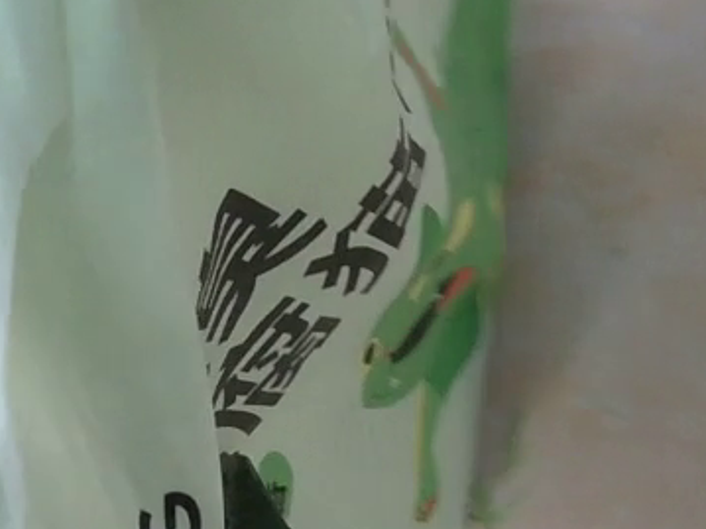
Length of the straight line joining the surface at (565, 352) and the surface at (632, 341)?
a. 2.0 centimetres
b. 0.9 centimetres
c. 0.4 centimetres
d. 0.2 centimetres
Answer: a. 2.0 centimetres
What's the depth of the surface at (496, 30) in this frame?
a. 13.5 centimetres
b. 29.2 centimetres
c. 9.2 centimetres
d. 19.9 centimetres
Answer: b. 29.2 centimetres
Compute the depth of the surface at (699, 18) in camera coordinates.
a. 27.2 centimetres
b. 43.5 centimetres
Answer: a. 27.2 centimetres
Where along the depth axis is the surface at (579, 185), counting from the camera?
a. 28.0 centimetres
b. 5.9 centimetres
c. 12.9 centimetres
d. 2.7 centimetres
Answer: a. 28.0 centimetres
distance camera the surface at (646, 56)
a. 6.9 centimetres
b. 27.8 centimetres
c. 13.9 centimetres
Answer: b. 27.8 centimetres
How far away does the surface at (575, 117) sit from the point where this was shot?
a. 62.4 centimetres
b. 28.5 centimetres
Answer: b. 28.5 centimetres
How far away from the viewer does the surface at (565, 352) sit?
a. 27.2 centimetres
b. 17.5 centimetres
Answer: a. 27.2 centimetres
